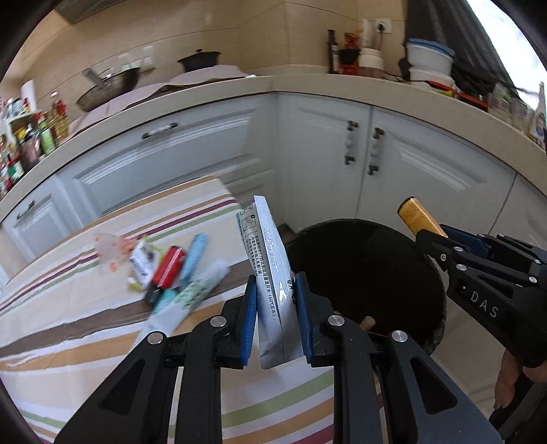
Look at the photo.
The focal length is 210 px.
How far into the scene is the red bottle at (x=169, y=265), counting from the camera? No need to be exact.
Approximately 19 cm.
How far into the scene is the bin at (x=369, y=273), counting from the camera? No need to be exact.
Approximately 38 cm.
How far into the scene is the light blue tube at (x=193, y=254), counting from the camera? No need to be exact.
Approximately 21 cm.
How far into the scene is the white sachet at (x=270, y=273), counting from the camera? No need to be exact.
Approximately 11 cm.
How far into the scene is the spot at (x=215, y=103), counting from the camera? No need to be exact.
Approximately 55 cm.
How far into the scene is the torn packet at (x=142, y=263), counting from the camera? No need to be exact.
Approximately 19 cm.
